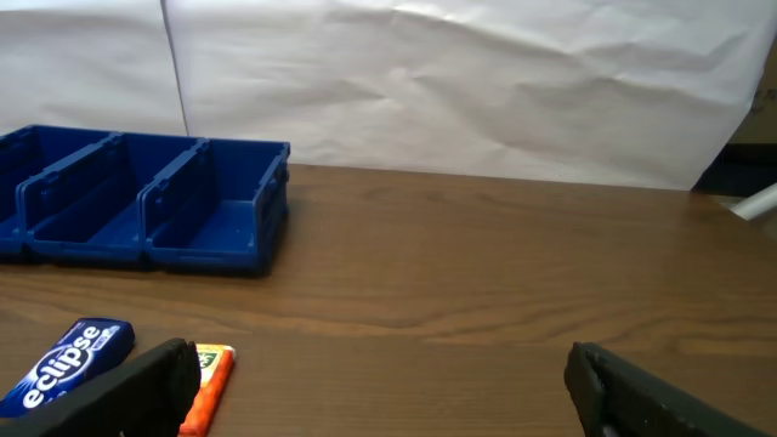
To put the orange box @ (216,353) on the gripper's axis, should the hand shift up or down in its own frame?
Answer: For pointing at the orange box @ (216,353), the required vertical shift in the gripper's own frame is down.
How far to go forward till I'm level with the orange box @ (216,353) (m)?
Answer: For the fingertips to be even with the orange box @ (216,353), the arm must advance 0.13 m.
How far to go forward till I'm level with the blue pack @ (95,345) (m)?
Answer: For the fingertips to be even with the blue pack @ (95,345), the arm must advance 0.12 m.
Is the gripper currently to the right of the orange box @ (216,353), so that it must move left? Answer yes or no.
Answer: yes
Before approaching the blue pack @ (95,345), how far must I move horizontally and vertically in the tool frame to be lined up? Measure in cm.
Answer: To line the gripper up with the blue pack @ (95,345) in its own frame, it should move 20 cm left and 13 cm down.
